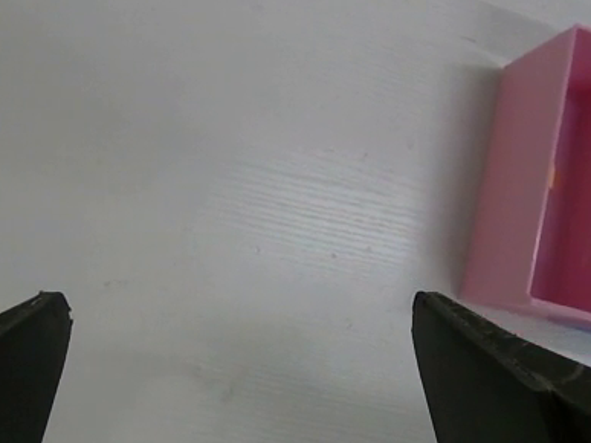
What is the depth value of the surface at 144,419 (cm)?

Approx. 33.6 centimetres.

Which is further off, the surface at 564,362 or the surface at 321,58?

The surface at 321,58.

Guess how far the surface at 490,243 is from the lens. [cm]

Approx. 38.1 centimetres.

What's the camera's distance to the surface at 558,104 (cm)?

Approx. 35.1 centimetres.

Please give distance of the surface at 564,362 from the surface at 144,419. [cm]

Approx. 28.6 centimetres.

